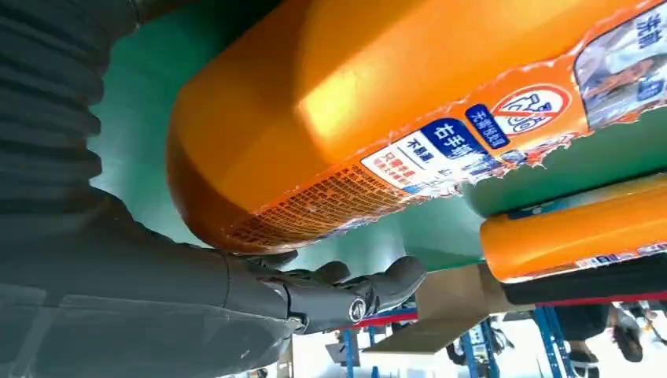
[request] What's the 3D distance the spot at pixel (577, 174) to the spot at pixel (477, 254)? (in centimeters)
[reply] 35.3 cm.
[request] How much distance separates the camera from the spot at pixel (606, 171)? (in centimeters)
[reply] 29.9 cm.
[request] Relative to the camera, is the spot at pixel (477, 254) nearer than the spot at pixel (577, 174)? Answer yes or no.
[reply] No.
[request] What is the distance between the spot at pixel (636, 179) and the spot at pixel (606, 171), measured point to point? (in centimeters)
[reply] 3.7 cm.
